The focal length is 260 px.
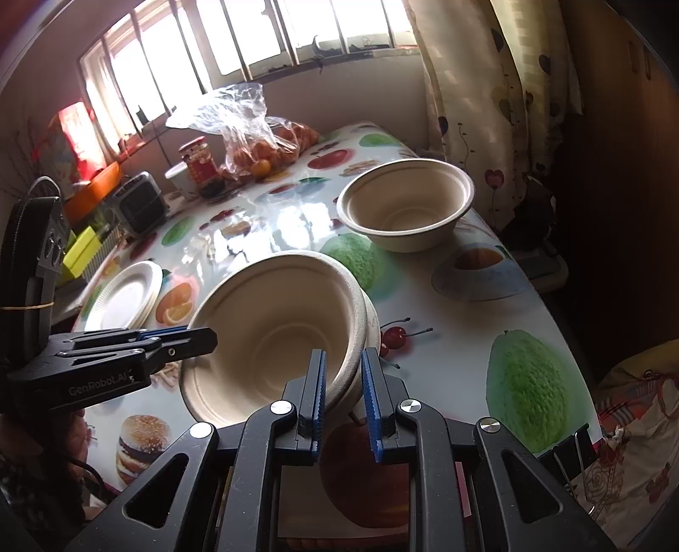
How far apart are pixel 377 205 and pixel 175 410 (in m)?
0.294

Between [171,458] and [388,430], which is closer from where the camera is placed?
[171,458]

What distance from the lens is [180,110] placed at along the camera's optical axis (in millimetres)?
429

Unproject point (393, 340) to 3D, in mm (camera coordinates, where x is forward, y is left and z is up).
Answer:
(188, -40, -39)

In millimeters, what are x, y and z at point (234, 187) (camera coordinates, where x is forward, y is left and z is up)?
(502, 224, 216)

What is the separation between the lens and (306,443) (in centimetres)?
6.8

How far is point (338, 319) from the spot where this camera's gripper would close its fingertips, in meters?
0.045

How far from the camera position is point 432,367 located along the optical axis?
16.5 cm

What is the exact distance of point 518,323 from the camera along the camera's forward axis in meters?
0.164

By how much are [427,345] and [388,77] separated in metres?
0.735

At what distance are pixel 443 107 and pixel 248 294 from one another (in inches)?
20.10

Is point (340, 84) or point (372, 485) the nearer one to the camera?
point (372, 485)

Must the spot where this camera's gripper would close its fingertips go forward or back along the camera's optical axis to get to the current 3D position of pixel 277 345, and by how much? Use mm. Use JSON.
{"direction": "forward", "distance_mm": 63}

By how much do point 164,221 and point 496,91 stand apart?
30.25 inches

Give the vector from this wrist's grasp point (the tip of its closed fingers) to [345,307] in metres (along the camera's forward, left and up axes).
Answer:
(0.028, -0.003, 0.025)

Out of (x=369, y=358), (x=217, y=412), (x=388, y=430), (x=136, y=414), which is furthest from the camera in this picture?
(x=136, y=414)

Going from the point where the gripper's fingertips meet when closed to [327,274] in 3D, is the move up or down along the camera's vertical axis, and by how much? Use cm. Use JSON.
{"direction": "up", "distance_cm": 4.6}

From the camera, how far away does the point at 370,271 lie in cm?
24.3

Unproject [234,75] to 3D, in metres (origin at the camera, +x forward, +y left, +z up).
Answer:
(0.556, 0.324, 0.656)

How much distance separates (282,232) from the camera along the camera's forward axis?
1.068ft

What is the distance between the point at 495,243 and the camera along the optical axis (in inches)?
8.89

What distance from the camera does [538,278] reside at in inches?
21.94

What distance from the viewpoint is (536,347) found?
0.485 ft

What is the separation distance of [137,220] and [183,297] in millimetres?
356

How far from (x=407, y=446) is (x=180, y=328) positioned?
163 mm

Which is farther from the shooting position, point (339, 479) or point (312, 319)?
point (312, 319)

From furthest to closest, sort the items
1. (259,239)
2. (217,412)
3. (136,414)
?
(259,239)
(136,414)
(217,412)
